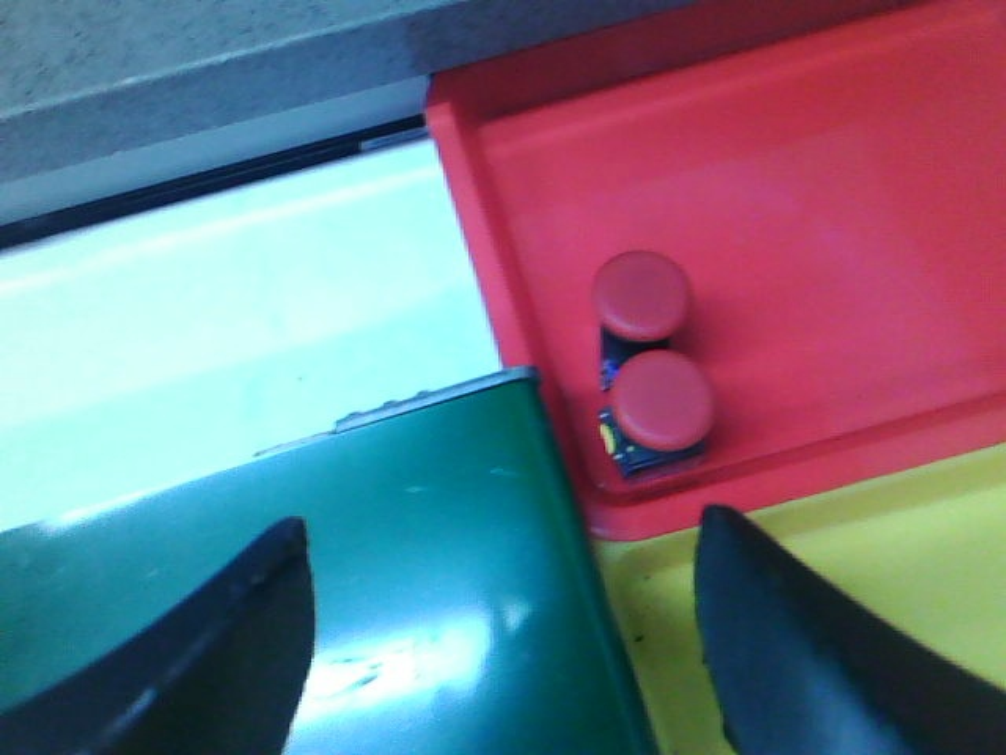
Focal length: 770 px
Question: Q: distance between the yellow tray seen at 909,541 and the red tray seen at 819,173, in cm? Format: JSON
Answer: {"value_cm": 17.9}

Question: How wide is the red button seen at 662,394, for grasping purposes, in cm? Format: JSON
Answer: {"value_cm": 3.5}

